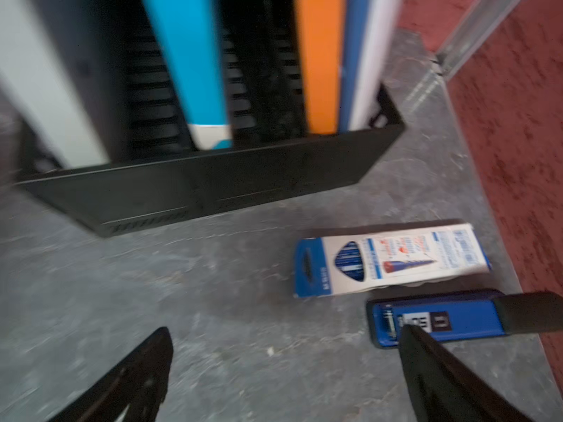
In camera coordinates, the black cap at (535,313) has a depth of 179 millimeters.
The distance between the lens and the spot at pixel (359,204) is 253 millimeters.
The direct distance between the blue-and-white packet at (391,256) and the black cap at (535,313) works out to 108 millimeters.
